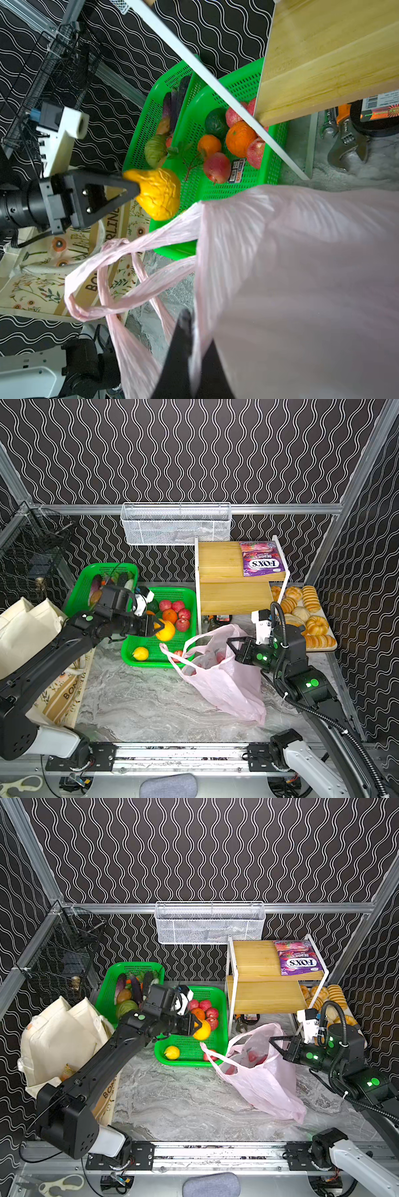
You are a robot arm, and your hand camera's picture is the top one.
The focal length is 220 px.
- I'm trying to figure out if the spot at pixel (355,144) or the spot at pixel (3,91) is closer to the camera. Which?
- The spot at pixel (355,144)
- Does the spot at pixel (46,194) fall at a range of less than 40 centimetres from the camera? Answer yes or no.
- Yes
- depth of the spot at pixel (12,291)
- Approximately 42.5 centimetres
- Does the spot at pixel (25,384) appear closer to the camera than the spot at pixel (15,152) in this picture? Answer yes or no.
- Yes
